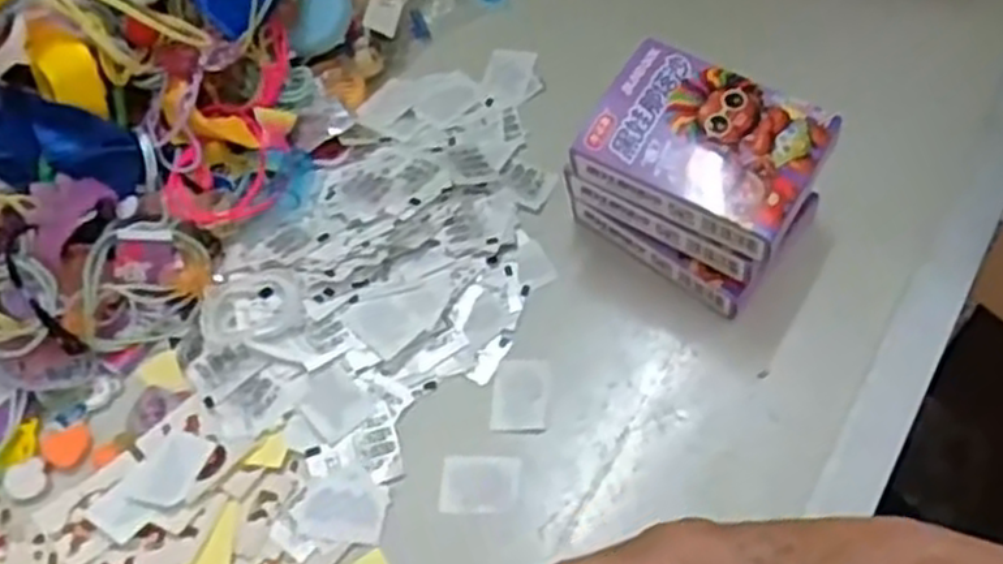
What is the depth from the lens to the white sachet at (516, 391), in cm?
40.9
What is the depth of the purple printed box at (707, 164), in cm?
39.3
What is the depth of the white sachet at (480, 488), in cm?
38.9
